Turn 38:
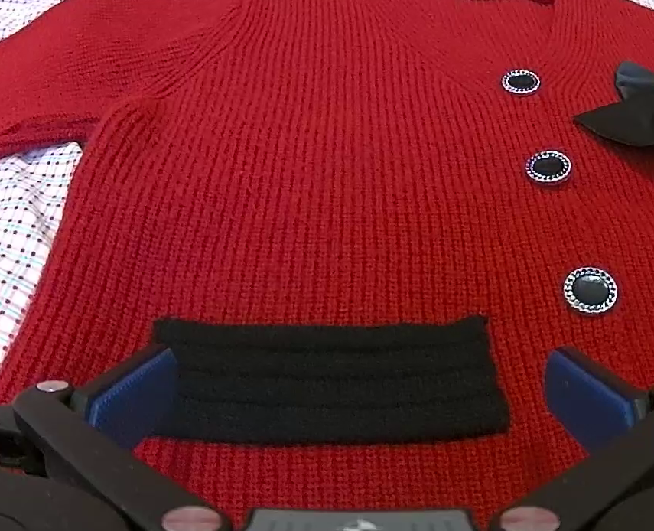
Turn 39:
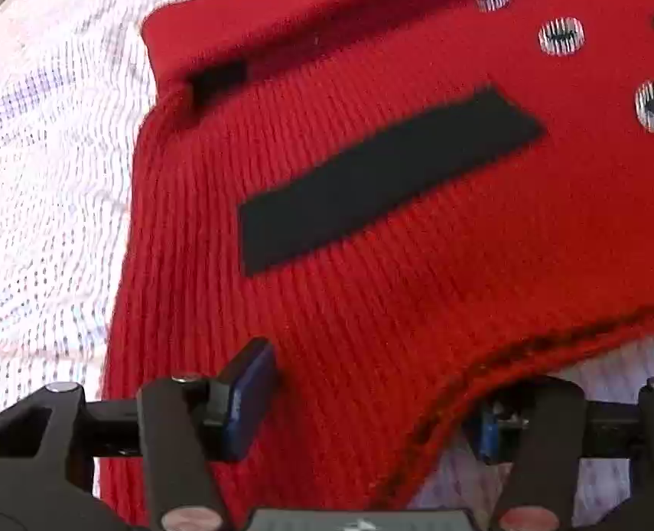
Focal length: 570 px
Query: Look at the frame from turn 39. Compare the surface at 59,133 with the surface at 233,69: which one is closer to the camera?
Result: surface at 233,69
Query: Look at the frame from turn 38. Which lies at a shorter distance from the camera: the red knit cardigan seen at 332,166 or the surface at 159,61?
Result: red knit cardigan seen at 332,166
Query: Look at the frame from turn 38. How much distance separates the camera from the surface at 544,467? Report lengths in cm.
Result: 16.5
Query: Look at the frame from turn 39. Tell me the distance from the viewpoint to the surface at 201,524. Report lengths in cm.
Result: 6.4
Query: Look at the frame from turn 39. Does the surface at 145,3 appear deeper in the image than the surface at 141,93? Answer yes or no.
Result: Yes
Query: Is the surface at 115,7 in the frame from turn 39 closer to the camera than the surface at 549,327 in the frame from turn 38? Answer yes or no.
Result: No
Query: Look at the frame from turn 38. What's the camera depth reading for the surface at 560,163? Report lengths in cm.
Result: 25.1
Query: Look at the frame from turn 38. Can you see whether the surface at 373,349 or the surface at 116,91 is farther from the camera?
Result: surface at 116,91
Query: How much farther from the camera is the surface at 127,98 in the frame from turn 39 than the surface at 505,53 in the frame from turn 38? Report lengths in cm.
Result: 6.0
